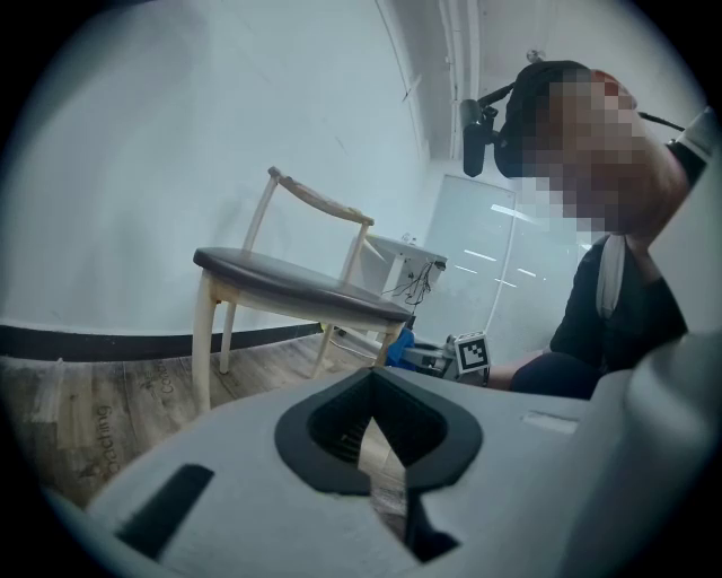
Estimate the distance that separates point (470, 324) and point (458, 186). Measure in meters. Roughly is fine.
1.91
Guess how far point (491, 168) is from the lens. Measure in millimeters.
1897
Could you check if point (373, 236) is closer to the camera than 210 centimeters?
yes
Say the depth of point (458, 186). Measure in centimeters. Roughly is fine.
206
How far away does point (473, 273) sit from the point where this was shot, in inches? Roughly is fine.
75
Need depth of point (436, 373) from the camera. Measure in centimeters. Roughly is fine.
32
